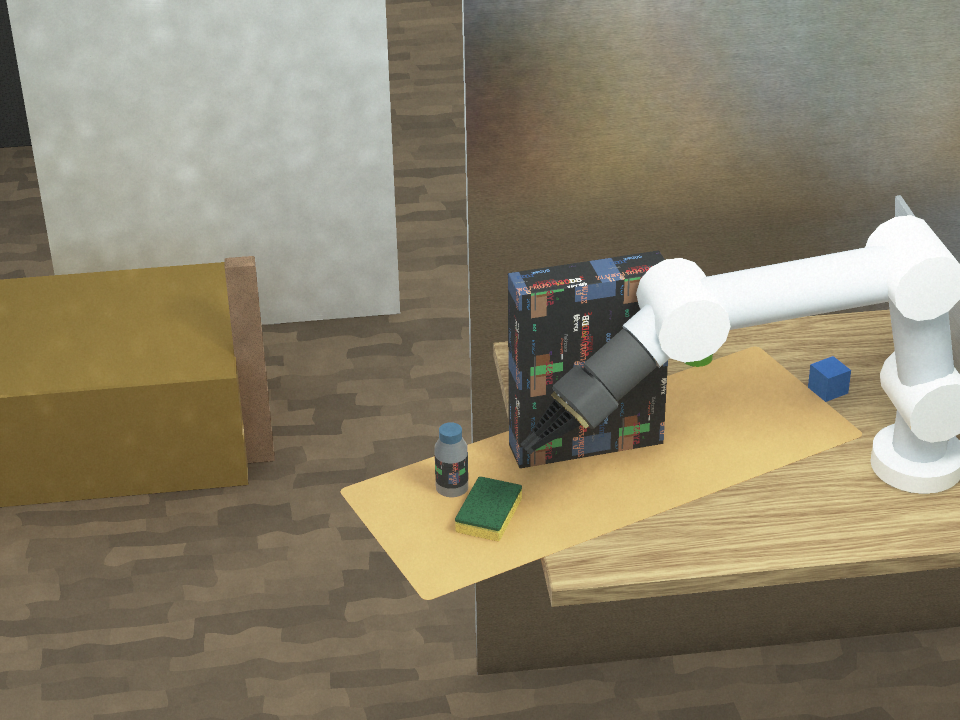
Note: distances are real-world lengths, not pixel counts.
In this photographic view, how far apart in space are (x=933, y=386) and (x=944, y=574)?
1.187m

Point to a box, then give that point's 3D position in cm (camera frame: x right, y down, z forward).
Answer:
(566, 338), at (11.2, -2.8, 235.1)

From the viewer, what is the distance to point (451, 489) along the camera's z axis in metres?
2.399

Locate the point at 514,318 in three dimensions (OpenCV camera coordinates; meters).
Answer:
(0.044, -0.053, 2.340)

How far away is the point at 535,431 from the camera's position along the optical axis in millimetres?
2304

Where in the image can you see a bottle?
(451,461)

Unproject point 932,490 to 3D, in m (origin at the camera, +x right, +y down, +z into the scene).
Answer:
(0.595, 0.171, 2.392)

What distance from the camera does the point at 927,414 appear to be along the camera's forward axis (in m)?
2.328

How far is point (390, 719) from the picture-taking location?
330.8 cm

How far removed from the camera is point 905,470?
2.385 metres

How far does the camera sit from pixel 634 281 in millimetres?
2327

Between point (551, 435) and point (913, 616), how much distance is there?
1.453 metres

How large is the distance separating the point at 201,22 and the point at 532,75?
141.2 cm

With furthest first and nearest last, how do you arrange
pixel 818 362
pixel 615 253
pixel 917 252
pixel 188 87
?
pixel 188 87 → pixel 615 253 → pixel 818 362 → pixel 917 252

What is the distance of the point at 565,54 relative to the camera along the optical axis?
2692 mm

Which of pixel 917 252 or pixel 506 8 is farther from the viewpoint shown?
pixel 506 8

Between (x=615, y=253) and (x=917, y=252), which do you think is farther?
(x=615, y=253)

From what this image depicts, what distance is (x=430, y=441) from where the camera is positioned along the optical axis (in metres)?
3.986

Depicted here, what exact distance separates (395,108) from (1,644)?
7.579ft
